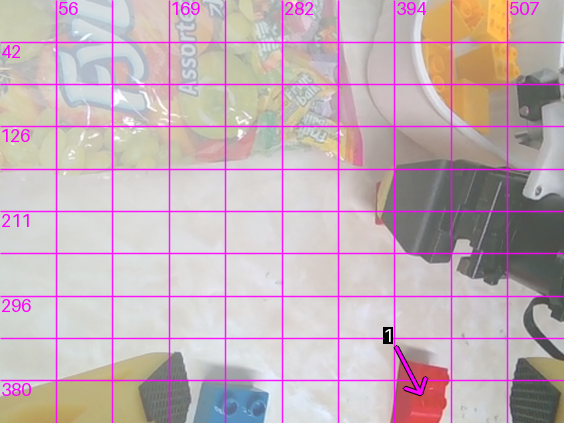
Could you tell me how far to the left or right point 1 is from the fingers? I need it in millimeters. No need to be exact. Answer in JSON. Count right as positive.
{"right_mm": 49}
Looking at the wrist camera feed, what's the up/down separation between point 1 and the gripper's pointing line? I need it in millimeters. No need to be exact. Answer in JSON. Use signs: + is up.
{"up_mm": -187}
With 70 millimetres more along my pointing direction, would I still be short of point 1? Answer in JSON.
{"result": true}
